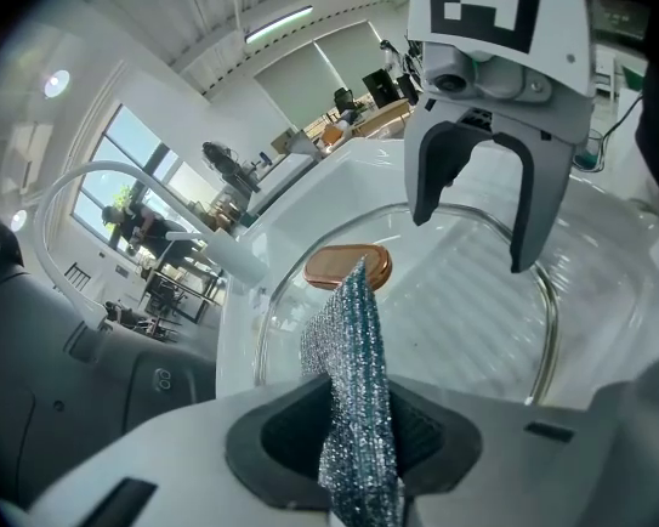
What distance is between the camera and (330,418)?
71mm

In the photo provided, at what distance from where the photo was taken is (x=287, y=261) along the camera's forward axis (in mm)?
392

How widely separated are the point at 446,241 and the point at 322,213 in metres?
0.381

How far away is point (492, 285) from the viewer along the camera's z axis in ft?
0.417

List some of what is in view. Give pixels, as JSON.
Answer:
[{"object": "silvery mesh scrubber", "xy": [352, 370]}, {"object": "round glass pot lid", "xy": [467, 312]}]

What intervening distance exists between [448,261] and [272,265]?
29.8 centimetres

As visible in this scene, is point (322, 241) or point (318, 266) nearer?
point (318, 266)

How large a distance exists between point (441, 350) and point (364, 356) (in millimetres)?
103

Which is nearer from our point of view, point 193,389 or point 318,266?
point 318,266

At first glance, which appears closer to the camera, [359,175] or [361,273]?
[361,273]

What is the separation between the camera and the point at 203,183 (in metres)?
3.768

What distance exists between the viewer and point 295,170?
851 mm

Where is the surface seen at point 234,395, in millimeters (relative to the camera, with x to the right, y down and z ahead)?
(-113, 148, 169)

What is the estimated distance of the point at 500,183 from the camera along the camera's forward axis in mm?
155

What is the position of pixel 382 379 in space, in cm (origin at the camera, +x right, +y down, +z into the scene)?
(2.4, 5.3, 7.1)

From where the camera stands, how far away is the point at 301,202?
0.493m

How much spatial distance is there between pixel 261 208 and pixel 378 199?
2.215 feet

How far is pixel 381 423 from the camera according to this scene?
0.180ft
